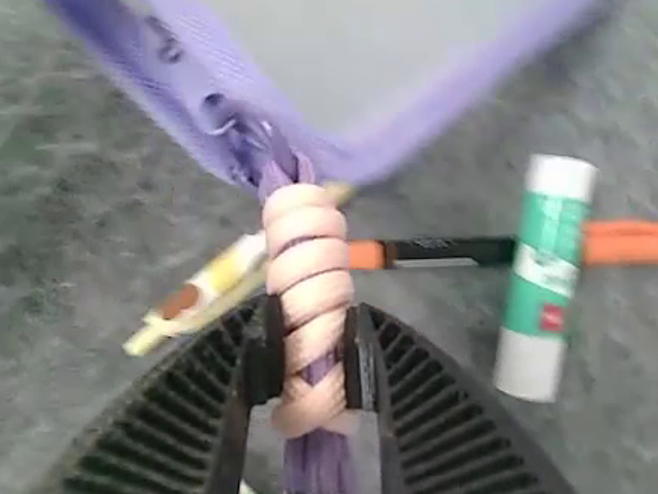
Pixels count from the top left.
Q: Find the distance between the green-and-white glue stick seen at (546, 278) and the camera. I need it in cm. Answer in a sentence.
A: In this image, the depth of the green-and-white glue stick seen at (546, 278) is roughly 22.6 cm.
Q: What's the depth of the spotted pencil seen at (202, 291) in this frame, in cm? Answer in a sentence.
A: The depth at the spotted pencil seen at (202, 291) is 22.9 cm.
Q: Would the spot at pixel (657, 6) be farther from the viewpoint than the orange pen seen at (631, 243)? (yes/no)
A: yes
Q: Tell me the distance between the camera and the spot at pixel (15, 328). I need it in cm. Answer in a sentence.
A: Relative to the camera, the spot at pixel (15, 328) sits at a depth of 23.0 cm.
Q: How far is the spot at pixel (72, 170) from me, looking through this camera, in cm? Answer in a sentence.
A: The distance between the lens and the spot at pixel (72, 170) is 24.2 cm.
